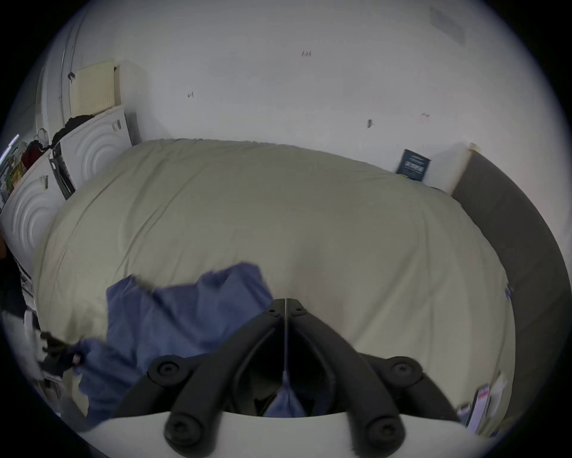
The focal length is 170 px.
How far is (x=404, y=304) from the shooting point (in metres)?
0.23

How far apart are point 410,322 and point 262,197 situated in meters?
0.41

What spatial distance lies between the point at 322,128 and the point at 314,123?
4.6 centimetres

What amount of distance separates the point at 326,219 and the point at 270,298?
0.702ft

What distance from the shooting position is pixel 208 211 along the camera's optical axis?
352 mm

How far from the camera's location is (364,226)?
0.36m

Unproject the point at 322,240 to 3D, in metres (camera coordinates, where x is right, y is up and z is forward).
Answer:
(0.071, -0.022, 0.323)

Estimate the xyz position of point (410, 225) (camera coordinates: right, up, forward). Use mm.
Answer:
(336, 9, 379)

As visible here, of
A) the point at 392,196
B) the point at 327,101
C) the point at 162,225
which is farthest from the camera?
the point at 327,101

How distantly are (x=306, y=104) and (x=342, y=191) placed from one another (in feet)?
1.60

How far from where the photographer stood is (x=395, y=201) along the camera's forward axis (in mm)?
459

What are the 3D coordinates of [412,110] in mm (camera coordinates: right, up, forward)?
(573, 540, 494)

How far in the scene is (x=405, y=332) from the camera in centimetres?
19.5

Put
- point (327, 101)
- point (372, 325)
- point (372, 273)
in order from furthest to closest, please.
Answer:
point (327, 101)
point (372, 273)
point (372, 325)

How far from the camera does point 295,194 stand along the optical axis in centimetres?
42.8

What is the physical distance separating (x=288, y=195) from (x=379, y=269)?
0.898 ft

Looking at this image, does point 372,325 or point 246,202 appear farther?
point 246,202

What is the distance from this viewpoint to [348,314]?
0.22 metres

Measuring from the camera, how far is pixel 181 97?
66.7 cm

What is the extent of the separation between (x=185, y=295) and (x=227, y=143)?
2.340 feet

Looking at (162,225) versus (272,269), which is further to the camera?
(162,225)

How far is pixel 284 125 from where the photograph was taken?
0.72 m

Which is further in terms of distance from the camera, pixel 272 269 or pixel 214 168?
pixel 214 168
